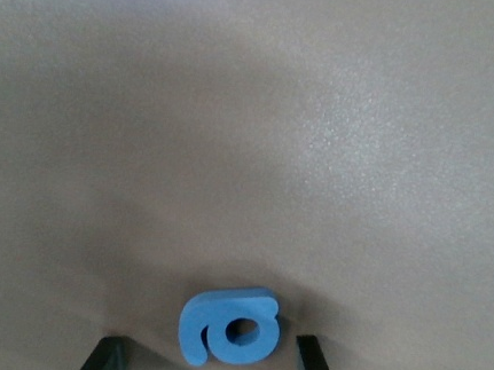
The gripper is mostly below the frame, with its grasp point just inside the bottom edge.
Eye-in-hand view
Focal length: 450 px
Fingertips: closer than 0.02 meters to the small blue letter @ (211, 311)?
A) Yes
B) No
B
